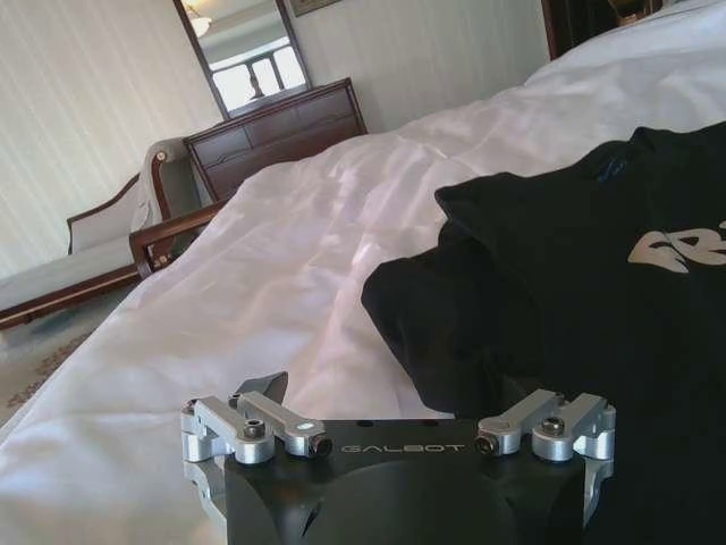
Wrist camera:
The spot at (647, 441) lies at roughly 0.172 metres from the camera.
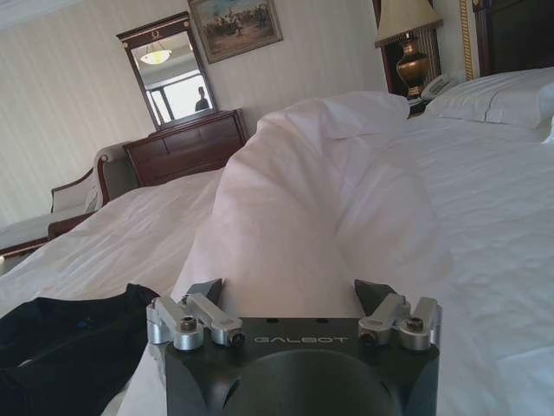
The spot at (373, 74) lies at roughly 3.444 metres from the camera.
